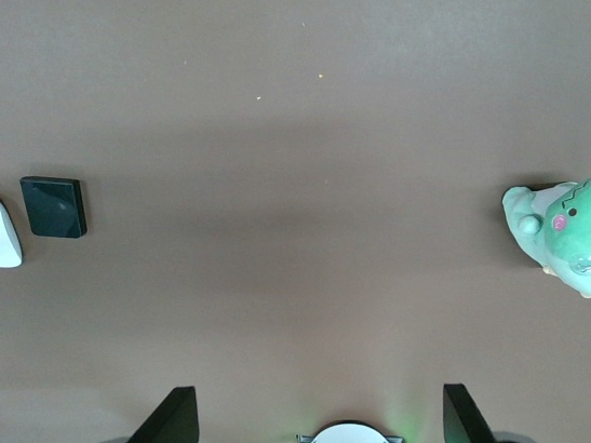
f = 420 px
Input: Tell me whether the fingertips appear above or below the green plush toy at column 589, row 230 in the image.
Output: Below
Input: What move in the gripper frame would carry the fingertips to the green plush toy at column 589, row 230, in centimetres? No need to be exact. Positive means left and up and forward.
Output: [-25, 4, 25]
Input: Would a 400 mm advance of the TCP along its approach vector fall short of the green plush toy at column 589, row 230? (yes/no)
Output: No
